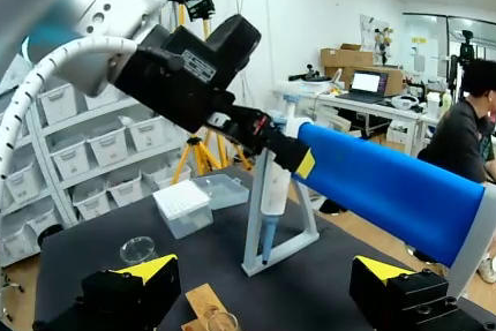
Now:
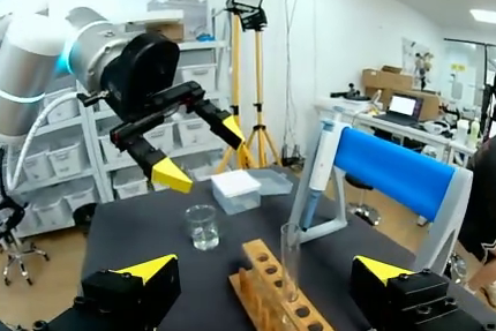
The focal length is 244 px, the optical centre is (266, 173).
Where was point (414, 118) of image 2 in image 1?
[379, 94]
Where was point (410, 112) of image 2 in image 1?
[374, 88]
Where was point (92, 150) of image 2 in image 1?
[46, 169]
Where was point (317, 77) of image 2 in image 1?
[273, 61]
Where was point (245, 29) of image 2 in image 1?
[192, 19]
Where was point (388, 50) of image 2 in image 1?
[345, 27]
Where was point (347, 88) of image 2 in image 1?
[306, 69]
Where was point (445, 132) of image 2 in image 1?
[415, 106]
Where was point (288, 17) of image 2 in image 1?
[239, 3]
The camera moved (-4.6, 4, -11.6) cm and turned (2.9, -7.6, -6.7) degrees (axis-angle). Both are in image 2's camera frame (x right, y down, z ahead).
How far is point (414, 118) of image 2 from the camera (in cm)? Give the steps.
In image 1: (379, 94)
Lens distortion: too large to triangulate
Estimated depth ≈ 179.0 cm
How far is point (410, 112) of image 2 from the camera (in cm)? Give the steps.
In image 1: (374, 88)
Lens distortion: too large to triangulate
Estimated depth ≈ 183.5 cm
